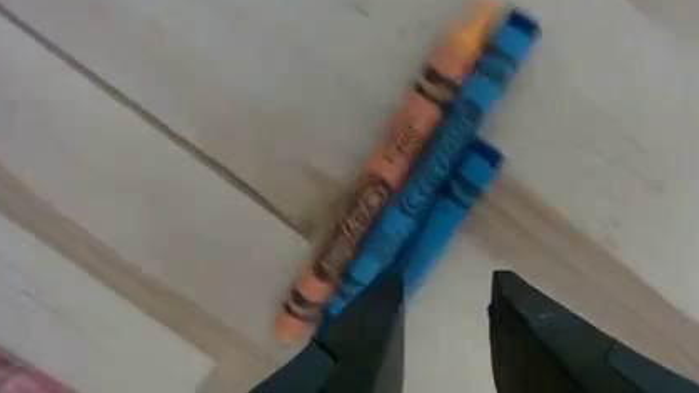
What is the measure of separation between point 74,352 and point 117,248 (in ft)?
0.112

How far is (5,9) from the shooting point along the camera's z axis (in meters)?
0.132

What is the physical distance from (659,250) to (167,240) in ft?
0.396

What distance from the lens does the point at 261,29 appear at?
4.91 inches

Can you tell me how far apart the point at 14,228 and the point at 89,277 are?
2.2 cm

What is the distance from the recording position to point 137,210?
14.0 cm

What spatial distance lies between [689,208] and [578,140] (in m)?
0.032

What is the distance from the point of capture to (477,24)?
11.5 cm

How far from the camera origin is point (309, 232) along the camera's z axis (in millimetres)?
135

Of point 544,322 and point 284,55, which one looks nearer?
point 544,322

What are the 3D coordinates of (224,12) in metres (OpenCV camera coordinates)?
(-0.027, -0.041, 0.125)

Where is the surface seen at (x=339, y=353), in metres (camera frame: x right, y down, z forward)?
(-0.001, 0.021, 0.071)

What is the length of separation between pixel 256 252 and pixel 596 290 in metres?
0.085

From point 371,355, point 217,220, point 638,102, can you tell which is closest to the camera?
point 371,355

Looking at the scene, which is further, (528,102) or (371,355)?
(528,102)

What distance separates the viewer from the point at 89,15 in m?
0.130

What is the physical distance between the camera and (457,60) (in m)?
0.116

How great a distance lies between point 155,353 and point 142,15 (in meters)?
0.086

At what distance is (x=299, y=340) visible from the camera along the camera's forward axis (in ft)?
0.466

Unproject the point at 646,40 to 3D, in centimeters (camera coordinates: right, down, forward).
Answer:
(6.4, -3.4, 11.2)

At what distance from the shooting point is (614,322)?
12.8cm

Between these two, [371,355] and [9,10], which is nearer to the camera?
[371,355]

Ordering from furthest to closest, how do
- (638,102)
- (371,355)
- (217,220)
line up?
1. (217,220)
2. (638,102)
3. (371,355)
